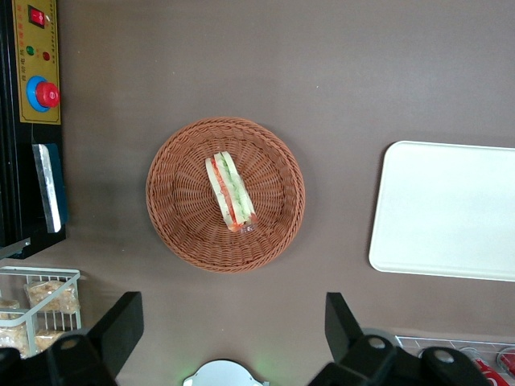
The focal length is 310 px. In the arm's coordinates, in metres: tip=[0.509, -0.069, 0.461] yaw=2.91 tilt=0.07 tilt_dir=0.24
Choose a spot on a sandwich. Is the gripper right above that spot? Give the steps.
Sandwich: at (236, 208)
Spot straight below the gripper: (265, 179)
Error right in the picture: about -0.044 m
Error up in the picture: about -0.034 m
Picture right, in the arm's axes = (cos(yaw), sin(yaw)) = (cos(2.91), sin(2.91)) = (-0.973, 0.230)
Picture up, in the arm's axes = (-sin(yaw), cos(yaw)) = (-0.230, -0.973)
Move = error right * picture right + error up * picture up = -0.044 * (-0.973, 0.230) + (-0.034) * (-0.230, -0.973) = (0.051, 0.023) m
Target = tip + move = (0.509, -0.069) + (0.051, 0.023) = (0.560, -0.046) m
Distance to move = sqrt(0.051^2 + 0.023^2) = 0.056 m
Lined up (within 0.02 m)? 0.056 >= 0.02, so no
